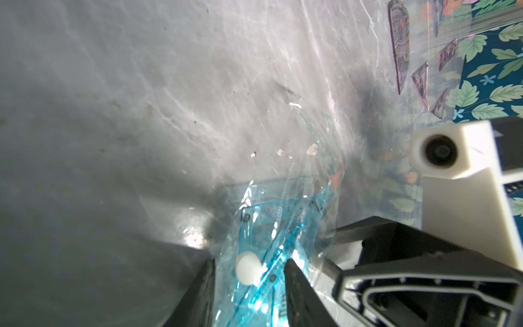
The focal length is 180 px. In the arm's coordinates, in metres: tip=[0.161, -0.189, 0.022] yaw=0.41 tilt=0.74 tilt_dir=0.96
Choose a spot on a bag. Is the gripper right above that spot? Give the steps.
Bag: pixel (263, 240)
Where the gripper would land: (243, 259)
Error right in the picture ≈ 0.015 m
Error up in the picture ≈ 0.004 m
Picture right, in the arm's axes = (cos(yaw), sin(yaw)) = (cos(0.41), sin(0.41)) = (0.917, 0.399)
Picture up, in the arm's axes = (-sin(yaw), cos(yaw)) = (-0.399, 0.917)
Move = error right · picture right + error up · picture up = 0.015 · (0.917, 0.399) + 0.004 · (-0.399, 0.917) = (0.012, 0.010) m
Goal = tip + move = (0.161, -0.189) + (0.012, 0.010) = (0.173, -0.179) m
Distance to move = √(0.012² + 0.010²) = 0.016 m
Lined up (within 0.02 m)? 0.016 < 0.02, so yes
